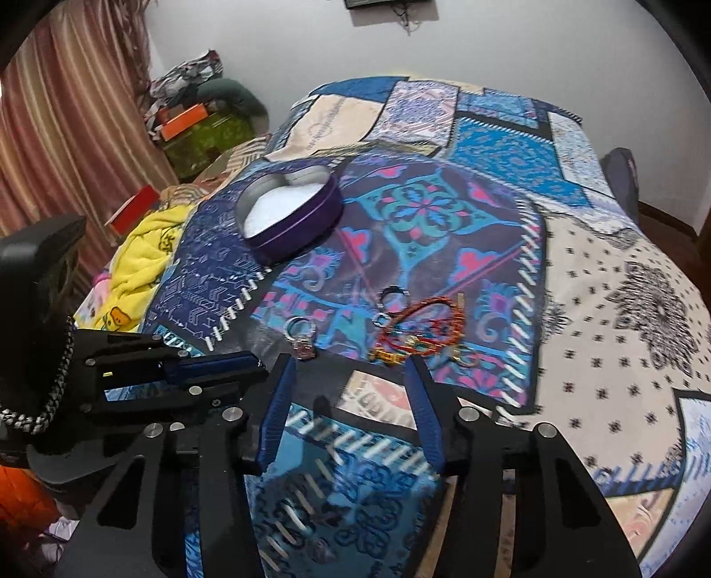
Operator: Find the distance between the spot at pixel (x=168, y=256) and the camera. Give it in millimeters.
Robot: 443 millimeters
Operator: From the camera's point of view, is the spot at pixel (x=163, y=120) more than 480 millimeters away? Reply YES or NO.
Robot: YES
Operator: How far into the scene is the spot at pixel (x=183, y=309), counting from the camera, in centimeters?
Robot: 20.8 centimeters
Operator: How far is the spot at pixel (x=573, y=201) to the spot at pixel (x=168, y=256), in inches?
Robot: 27.7 inches
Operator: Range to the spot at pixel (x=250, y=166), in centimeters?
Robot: 42.6 centimeters
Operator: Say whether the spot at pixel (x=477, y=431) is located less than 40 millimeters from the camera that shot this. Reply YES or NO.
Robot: NO
